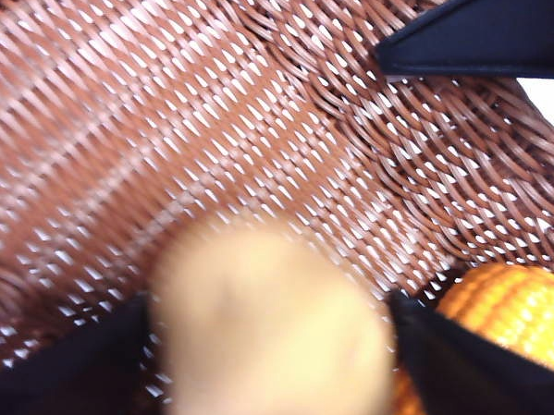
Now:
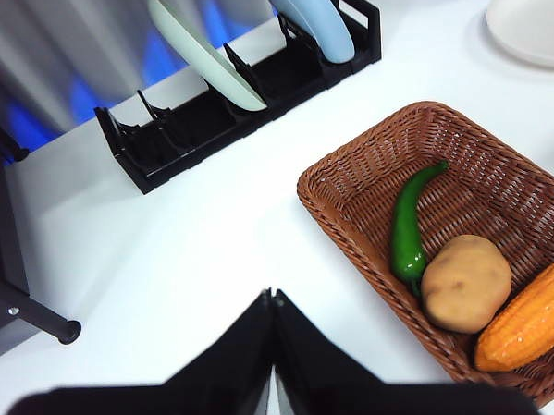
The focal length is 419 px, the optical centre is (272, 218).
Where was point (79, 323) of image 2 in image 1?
out of view
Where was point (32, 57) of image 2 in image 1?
out of view
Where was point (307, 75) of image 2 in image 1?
out of view
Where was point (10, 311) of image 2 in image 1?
out of view
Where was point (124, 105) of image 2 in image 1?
out of view
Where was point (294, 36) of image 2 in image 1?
out of view
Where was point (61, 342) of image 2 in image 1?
out of view
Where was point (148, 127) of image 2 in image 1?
out of view
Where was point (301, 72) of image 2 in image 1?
out of view
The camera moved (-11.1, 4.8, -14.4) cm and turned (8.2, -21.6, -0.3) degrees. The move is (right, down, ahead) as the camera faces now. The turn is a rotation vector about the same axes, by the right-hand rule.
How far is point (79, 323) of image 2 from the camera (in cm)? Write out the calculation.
In image 1: out of view, so can't triangulate
Estimated depth ≈ 49.5 cm
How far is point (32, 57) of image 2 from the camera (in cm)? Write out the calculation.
In image 1: out of view, so can't triangulate
Estimated depth ≈ 63.1 cm
